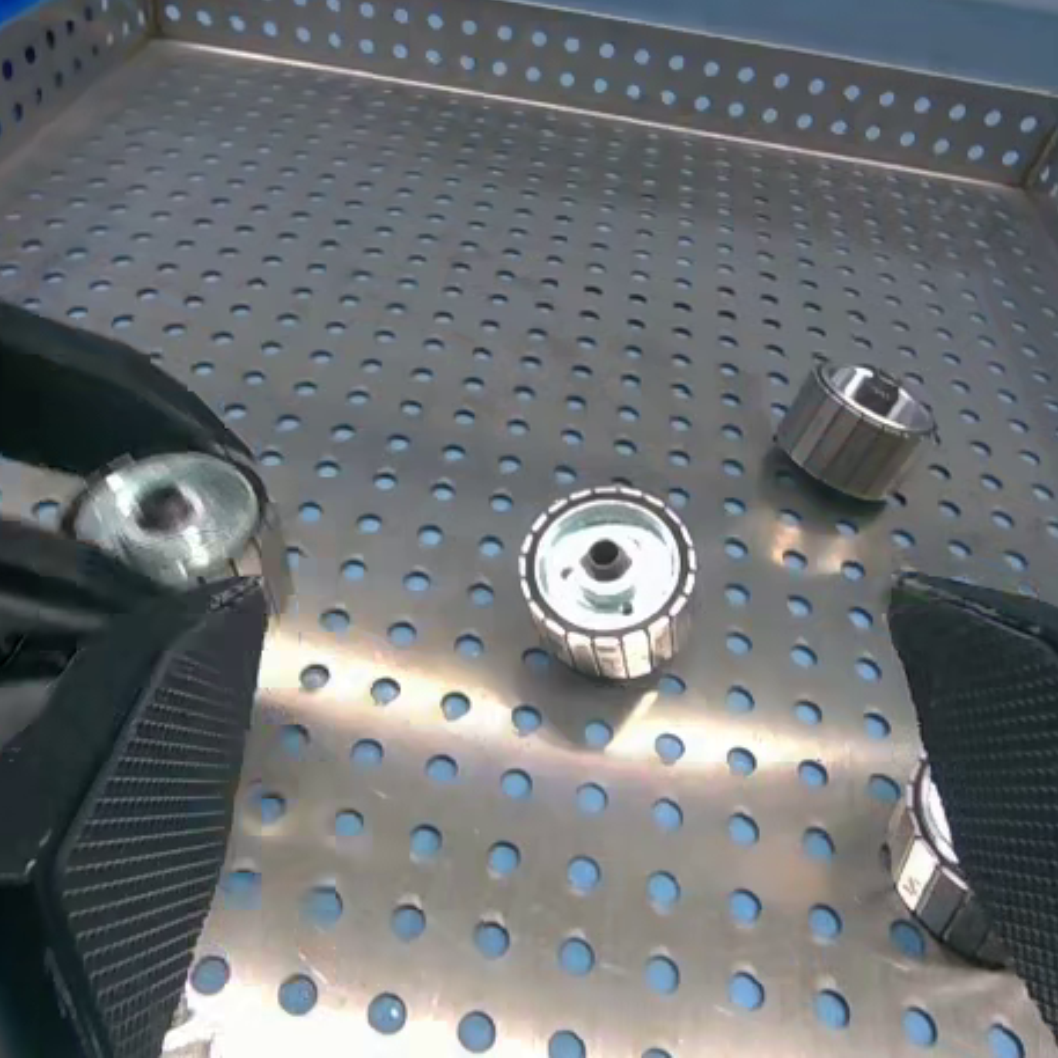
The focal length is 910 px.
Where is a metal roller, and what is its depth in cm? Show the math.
Position in the image: (857, 427)
Opposite edges: (803, 387), (906, 469)
Apparent span = sqrt((906 - 803)^2 + (469 - 387)^2) = 132 px
True span: about 3.5 cm
Depth = focal length * true span / apparent span = 910 * 3.5 / 132 = 24.1 cm
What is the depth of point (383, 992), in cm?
15.7
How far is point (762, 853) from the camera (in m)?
0.183
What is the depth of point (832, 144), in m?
0.414
